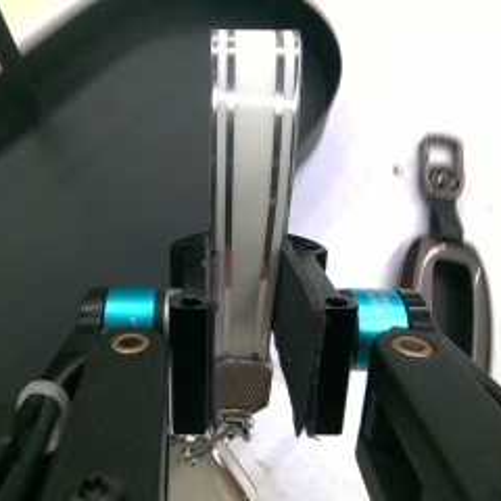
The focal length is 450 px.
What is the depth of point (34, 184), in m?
0.247
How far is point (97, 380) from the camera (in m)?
0.061
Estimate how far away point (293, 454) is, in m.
0.193
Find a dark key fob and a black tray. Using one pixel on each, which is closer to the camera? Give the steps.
Dark key fob: pixel (445, 274), depth ≈ 20.7 cm
Black tray: pixel (13, 213), depth ≈ 24.1 cm
Comparison: 20.7 < 24.1
Closer to the camera: dark key fob
